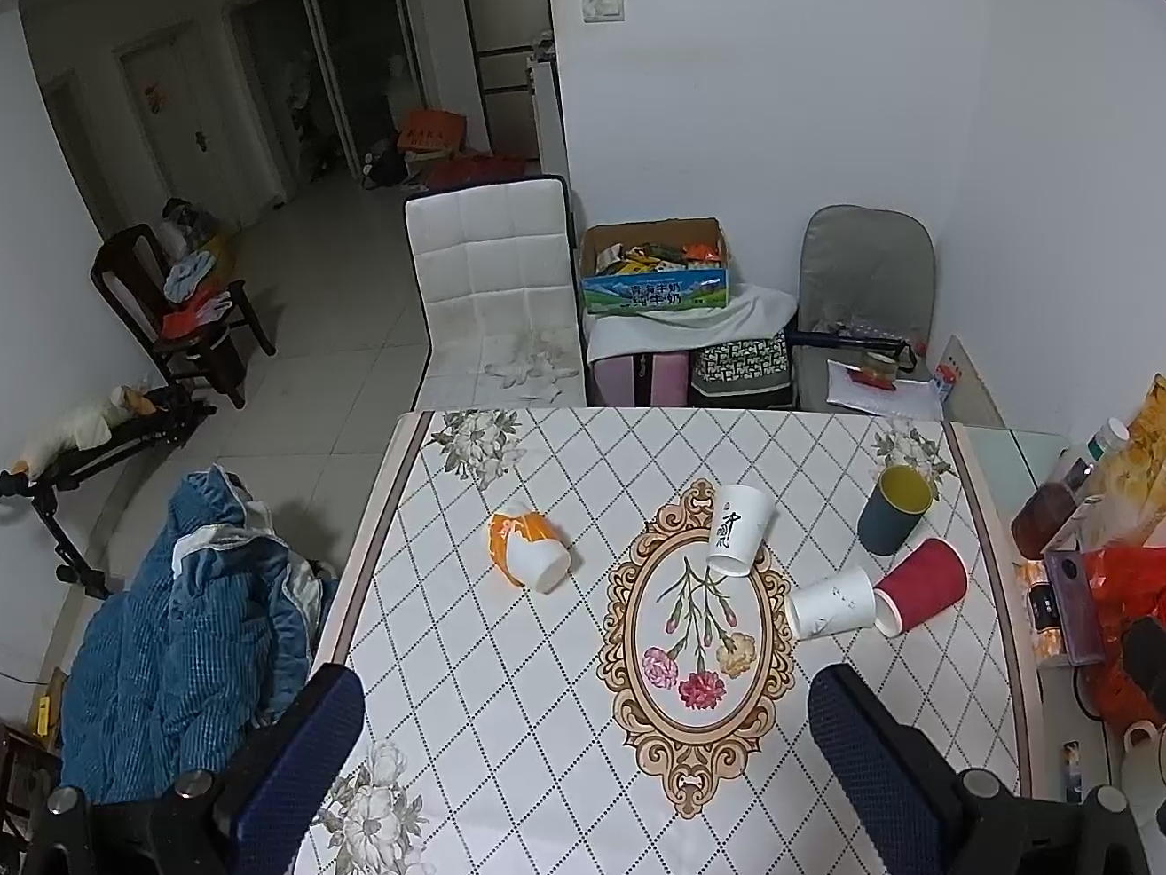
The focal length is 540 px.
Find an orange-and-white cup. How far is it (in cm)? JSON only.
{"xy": [527, 548], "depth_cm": 58.2}
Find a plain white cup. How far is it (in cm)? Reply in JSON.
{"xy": [739, 508], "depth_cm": 59.0}
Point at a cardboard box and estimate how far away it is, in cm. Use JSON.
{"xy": [660, 288], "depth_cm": 113.5}
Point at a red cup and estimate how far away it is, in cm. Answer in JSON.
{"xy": [926, 585], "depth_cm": 50.3}
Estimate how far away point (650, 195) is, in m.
1.175
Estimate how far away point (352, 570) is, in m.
0.661
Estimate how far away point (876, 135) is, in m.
0.921
